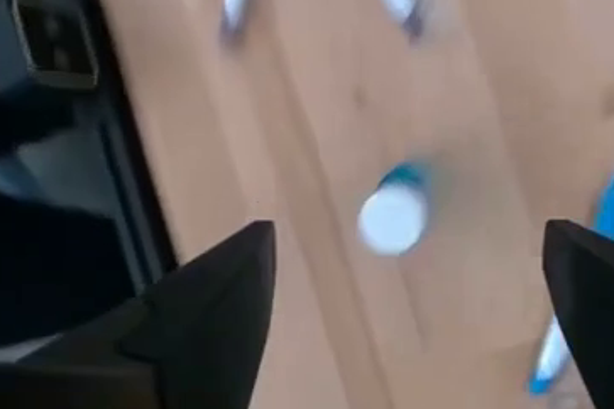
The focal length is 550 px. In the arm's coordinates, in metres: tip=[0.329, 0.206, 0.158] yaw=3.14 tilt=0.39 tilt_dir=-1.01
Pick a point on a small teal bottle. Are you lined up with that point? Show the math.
Small teal bottle: pixel (394, 213)
Going straight down, the gripper lands at: (460, 178)
Error right in the image ≈ -0.017 m
Error up in the image ≈ -0.006 m
Image right, in the arm's axes = (cos(yaw), sin(yaw)) = (cos(3.14), sin(3.14)) = (-1.000, 0.002)
Image up, in the arm's axes = (-sin(yaw), cos(yaw)) = (-0.002, -1.000)
Move = error right × image right + error up × image up = -0.017 × (-1.000, 0.002) + (-0.006) × (-0.002, -1.000) = (0.017, 0.006) m
Target = tip + move = (0.329, 0.206) + (0.017, 0.006) = (0.346, 0.212) m
Length of the move = √(0.017² + 0.006²) = 0.018 m
Lined up (within 0.02 m)? 0.018 < 0.02, so yes
